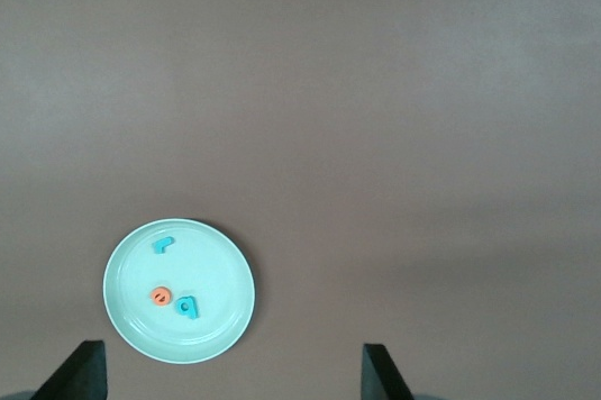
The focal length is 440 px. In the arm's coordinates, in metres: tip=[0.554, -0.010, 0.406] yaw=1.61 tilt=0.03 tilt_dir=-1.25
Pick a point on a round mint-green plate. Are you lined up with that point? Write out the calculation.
Round mint-green plate: at (202, 265)
Going straight down, the gripper lands at: (265, 201)
Error right in the image ≈ -0.083 m
Error up in the image ≈ -0.085 m
Image right, in the arm's axes = (cos(yaw), sin(yaw)) = (cos(1.61), sin(1.61)) = (-0.039, 0.999)
Image up, in the arm's axes = (-sin(yaw), cos(yaw)) = (-0.999, -0.039)
Move = error right * image right + error up * image up = -0.083 * (-0.039, 0.999) + (-0.085) * (-0.999, -0.039) = (0.088, -0.080) m
New position = tip + move = (0.554, -0.010) + (0.088, -0.080) = (0.642, -0.090) m
Length of the move = sqrt(0.088^2 + (-0.080)^2) = 0.119 m
Lined up (within 0.02 m)? 0.119 >= 0.02, so no
